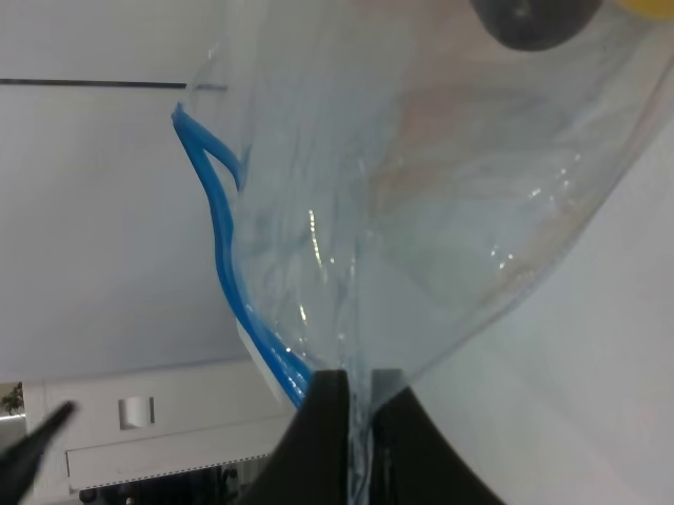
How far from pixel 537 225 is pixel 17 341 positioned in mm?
882

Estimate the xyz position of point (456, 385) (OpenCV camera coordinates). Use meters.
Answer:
(0.068, 0.072, 0.355)

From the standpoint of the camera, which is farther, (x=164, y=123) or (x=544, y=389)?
(x=164, y=123)

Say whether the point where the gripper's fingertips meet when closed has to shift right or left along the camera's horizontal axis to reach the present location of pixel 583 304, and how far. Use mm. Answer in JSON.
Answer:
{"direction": "right", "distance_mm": 94}

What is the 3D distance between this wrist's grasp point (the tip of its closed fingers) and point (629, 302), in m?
0.15

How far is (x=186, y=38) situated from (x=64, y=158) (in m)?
0.23

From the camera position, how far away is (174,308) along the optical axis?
1.00 meters

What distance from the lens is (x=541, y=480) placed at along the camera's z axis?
11.16 inches

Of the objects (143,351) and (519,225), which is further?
(143,351)

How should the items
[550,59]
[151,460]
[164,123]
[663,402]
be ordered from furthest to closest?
1. [151,460]
2. [164,123]
3. [550,59]
4. [663,402]

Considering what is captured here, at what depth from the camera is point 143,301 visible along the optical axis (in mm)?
976

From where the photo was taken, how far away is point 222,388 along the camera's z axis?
5.092 feet

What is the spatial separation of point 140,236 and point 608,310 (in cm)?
78.7

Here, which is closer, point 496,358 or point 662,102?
point 662,102

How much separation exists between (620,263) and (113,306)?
0.86 metres

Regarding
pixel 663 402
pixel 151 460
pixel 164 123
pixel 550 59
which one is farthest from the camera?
pixel 151 460

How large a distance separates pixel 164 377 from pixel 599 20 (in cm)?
138.0

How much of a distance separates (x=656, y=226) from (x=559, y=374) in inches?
3.20

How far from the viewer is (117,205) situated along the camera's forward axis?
35.26 inches

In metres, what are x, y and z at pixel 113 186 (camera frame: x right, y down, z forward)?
(-0.306, -0.097, 0.882)

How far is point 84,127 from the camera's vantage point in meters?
0.84

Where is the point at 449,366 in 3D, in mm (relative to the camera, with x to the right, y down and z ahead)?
(65, 63, 361)

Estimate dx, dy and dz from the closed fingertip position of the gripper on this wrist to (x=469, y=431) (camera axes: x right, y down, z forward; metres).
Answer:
(0.068, 0.064, 0.224)

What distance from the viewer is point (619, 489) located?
103mm

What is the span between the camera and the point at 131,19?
76.6 cm

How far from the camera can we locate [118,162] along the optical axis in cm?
86.9

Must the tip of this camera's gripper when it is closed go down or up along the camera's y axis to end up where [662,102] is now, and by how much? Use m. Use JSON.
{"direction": "up", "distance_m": 0.085}
